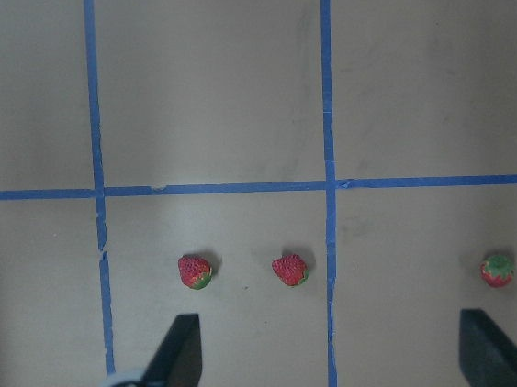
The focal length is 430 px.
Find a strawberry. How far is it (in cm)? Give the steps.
Location: (290, 268)
Edge pixels: (284, 257), (298, 285)
Apparent size = sqrt((298 - 284)**2 + (285 - 257)**2) = 31 px
Actual size ~ 3.1 cm
Depth = focal length * actual size / apparent size = 430 * 3.1 / 31 = 43.0 cm
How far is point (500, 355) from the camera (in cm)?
11.5
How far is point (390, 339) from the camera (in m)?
0.47
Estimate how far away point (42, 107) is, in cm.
43.8
